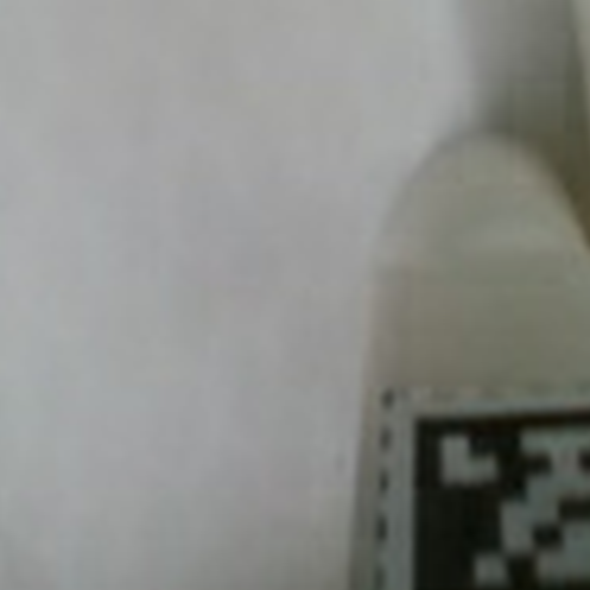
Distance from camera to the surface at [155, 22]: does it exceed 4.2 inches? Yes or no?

yes

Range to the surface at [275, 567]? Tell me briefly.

Around 5.9 inches.

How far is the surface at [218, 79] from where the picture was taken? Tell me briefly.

I'd say 5.5 inches.

